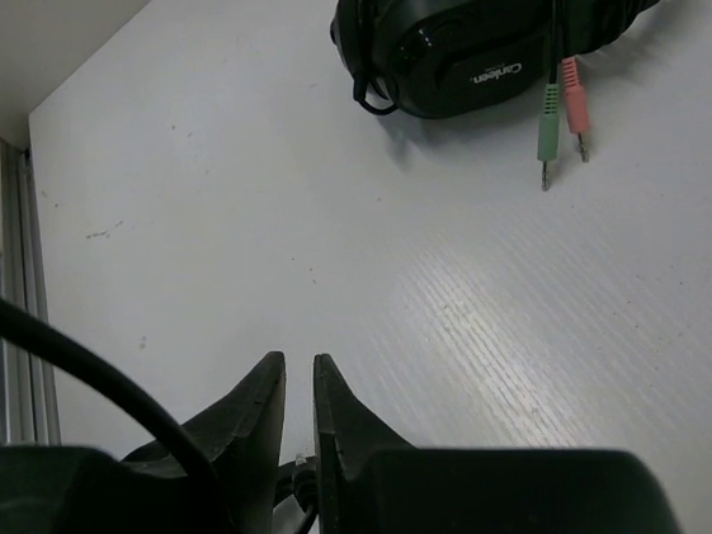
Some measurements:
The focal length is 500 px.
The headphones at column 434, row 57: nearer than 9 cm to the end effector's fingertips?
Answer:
Nope
